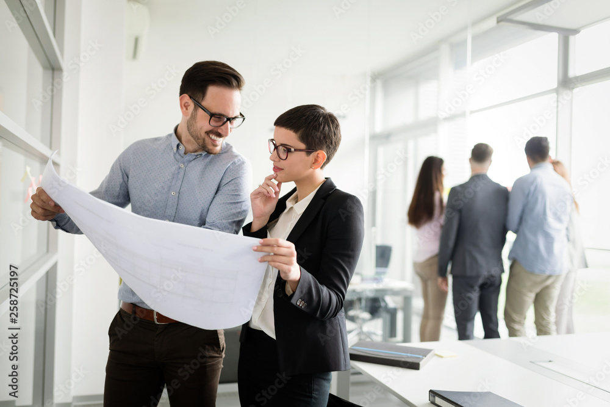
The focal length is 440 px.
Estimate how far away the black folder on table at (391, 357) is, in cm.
171.3
